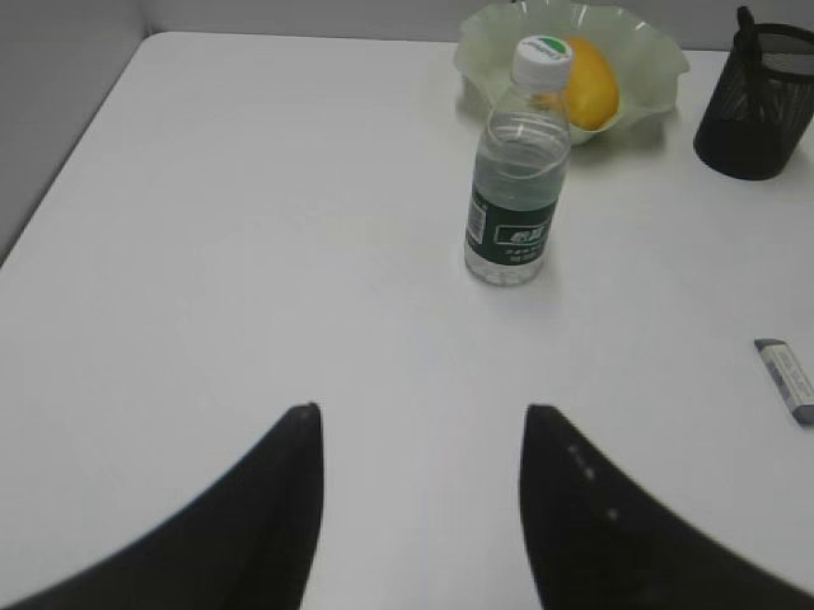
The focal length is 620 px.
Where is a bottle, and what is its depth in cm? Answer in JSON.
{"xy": [524, 146], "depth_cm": 37.2}
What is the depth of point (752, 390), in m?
0.40
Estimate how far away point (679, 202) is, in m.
0.52
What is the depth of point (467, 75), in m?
0.55
